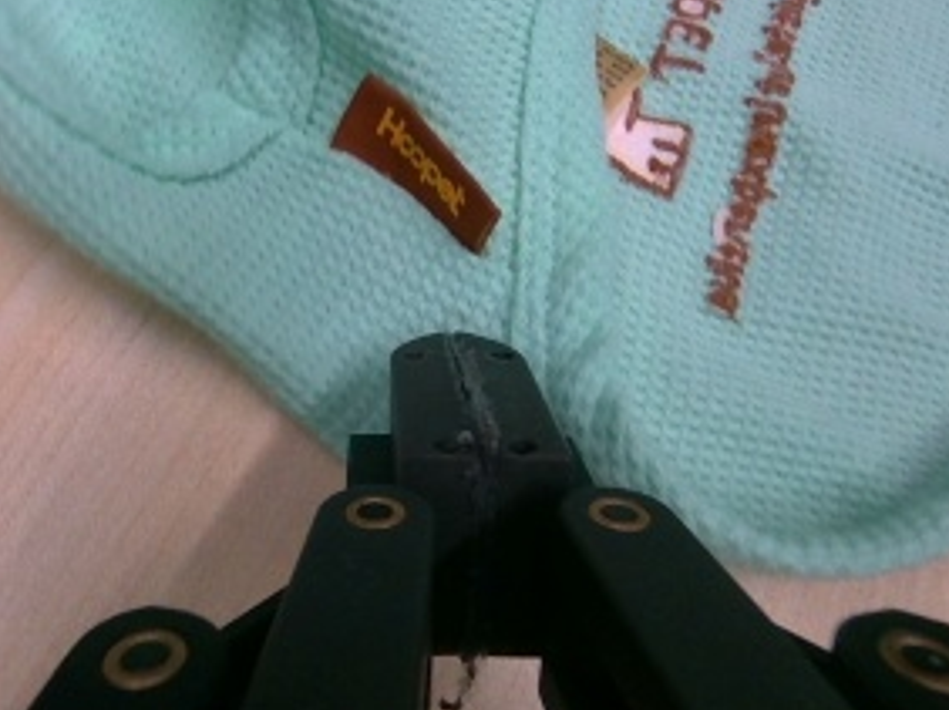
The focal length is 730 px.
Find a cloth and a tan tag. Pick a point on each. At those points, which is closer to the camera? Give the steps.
Cloth: pixel (782, 274), depth ≈ 12.9 cm
Tan tag: pixel (385, 136), depth ≈ 10.3 cm
Depths: 10.3 < 12.9
Closer: tan tag
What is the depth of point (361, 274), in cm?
9.7
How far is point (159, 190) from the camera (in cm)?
11.7
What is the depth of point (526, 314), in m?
0.099
